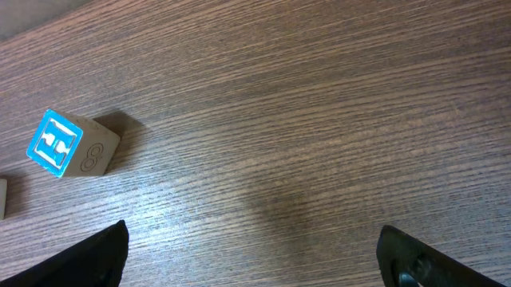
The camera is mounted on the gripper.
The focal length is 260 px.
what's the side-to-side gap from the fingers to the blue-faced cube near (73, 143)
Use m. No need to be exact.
Roughly 0.10 meters left for the blue-faced cube near (73, 143).
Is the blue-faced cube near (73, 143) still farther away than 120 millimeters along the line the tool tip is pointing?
No
